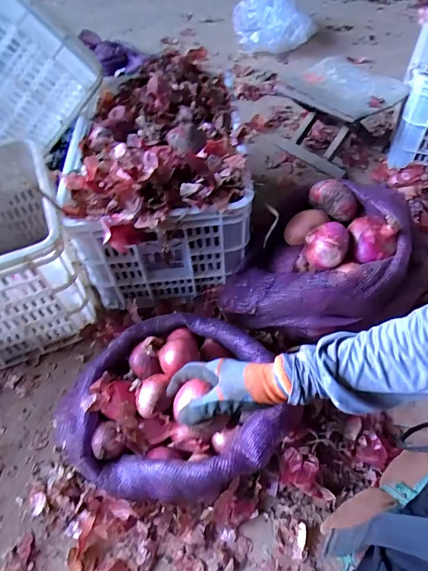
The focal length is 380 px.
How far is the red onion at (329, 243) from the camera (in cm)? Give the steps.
Edges: (328, 222), (328, 269)
Real span ≈ 8.7 cm
Apparent span = 269 - 222 = 47 px
Depth = focal length × real span / apparent span = 380 × 8.7 / 47 = 70.3 cm
